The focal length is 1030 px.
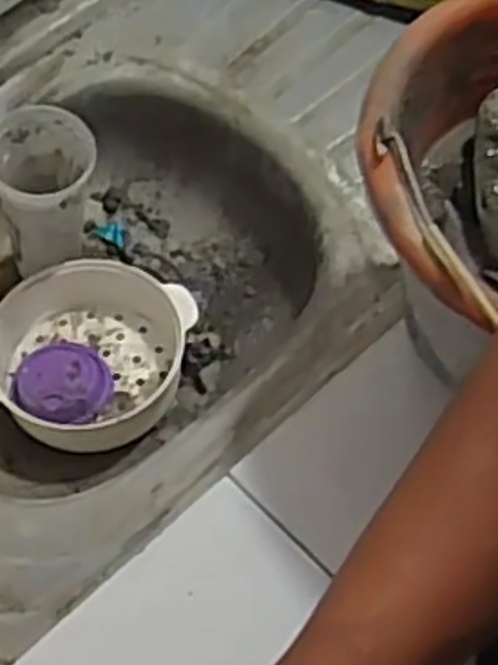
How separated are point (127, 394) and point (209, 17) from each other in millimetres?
371

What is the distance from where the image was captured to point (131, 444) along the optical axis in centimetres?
88.0

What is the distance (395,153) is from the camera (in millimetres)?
617

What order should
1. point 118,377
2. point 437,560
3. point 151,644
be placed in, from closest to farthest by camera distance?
point 437,560 < point 151,644 < point 118,377

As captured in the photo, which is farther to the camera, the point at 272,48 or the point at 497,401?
the point at 272,48

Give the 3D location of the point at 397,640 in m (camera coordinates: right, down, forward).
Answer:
(0.055, 0.115, 0.381)

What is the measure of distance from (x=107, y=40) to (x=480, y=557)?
28.43 inches

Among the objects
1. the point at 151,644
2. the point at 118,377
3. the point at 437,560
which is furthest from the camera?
the point at 118,377

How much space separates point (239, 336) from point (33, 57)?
0.32 metres

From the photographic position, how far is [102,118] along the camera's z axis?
0.97 metres

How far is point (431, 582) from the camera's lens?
38.8 centimetres

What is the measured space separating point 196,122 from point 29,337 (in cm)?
25.5

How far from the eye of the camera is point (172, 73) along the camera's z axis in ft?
3.18

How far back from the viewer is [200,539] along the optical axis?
0.70 metres

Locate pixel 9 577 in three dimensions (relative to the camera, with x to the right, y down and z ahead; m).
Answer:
(-0.171, 0.175, 0.718)

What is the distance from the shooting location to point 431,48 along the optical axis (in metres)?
0.68

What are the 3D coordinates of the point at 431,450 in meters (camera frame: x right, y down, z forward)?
(0.074, 0.048, 0.421)

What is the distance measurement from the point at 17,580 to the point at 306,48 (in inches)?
22.14

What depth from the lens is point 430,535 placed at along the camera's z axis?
0.39m

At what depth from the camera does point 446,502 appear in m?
0.40

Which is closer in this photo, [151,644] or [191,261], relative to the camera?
[151,644]

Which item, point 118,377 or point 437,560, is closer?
point 437,560

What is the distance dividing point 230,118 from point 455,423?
59.8 cm
